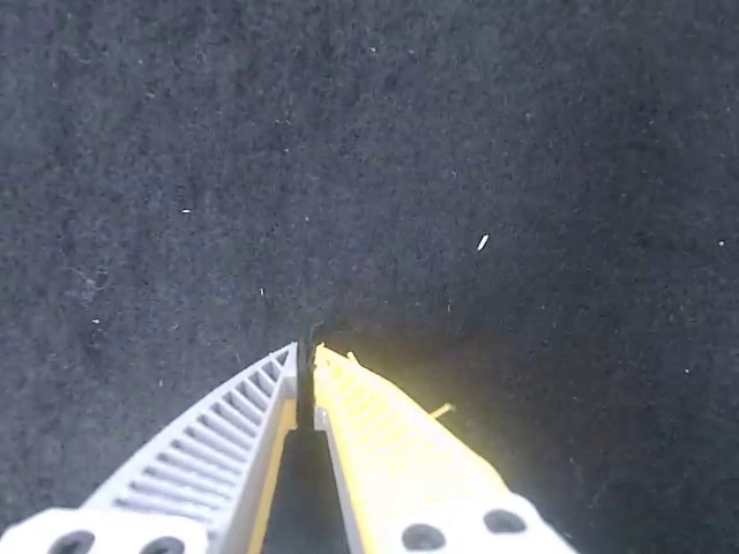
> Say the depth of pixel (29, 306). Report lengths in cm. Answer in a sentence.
Looking through the camera, pixel (29, 306) is about 13.5 cm away.
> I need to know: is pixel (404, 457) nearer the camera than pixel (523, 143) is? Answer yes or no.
Yes
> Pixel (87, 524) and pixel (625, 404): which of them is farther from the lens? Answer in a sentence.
In terms of distance to the camera, between pixel (87, 524) and pixel (625, 404) the larger belongs to pixel (625, 404).
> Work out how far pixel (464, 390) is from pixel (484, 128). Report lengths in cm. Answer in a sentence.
In the real scene, pixel (464, 390) and pixel (484, 128) are separated by 6.8 cm, point to point.
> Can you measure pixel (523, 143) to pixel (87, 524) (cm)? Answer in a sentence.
The 3D distance between pixel (523, 143) and pixel (87, 524) comes to 12.4 cm.
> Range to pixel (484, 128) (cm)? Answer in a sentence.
The depth of pixel (484, 128) is 13.7 cm.
